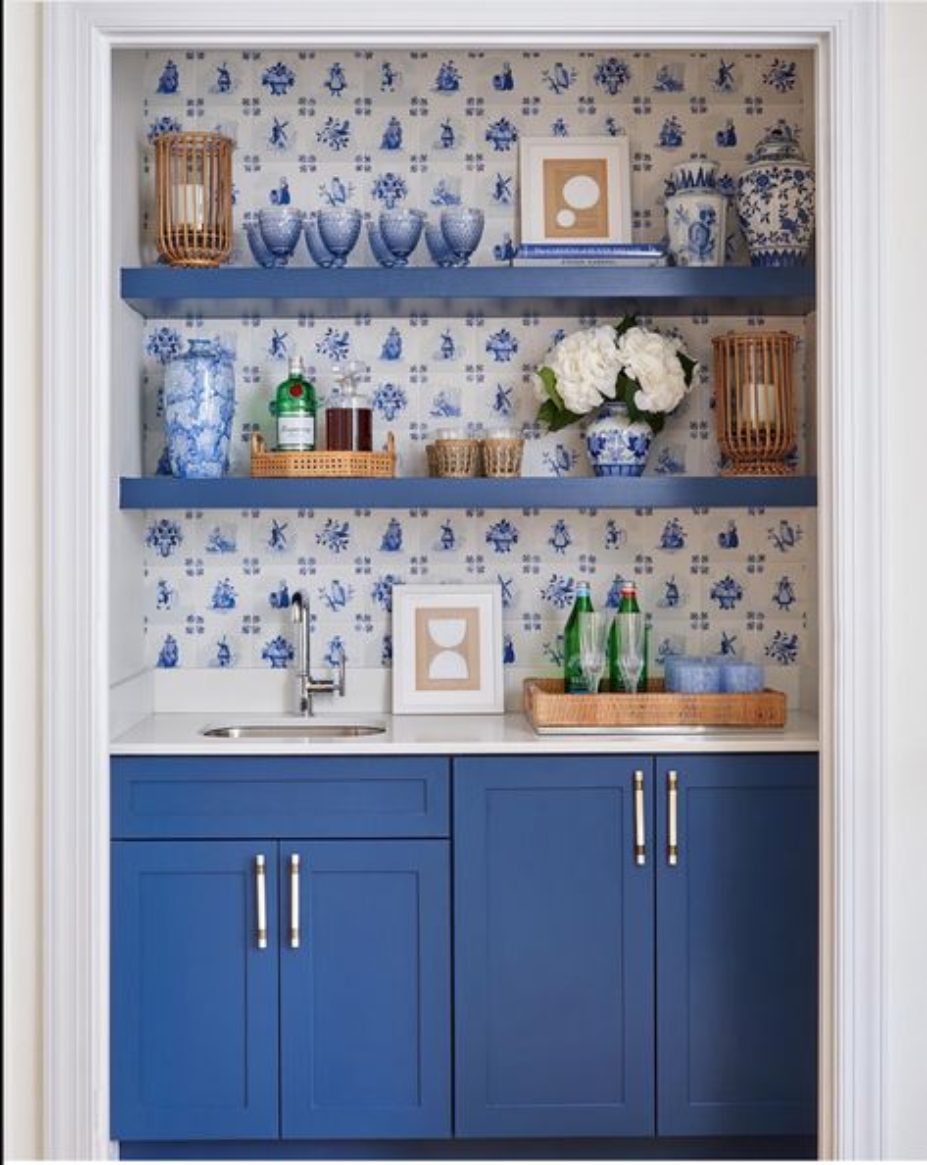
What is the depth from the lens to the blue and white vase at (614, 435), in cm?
307.6
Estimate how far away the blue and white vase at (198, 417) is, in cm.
307.4
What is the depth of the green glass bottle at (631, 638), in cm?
308.0
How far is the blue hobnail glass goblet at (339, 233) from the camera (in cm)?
302.0
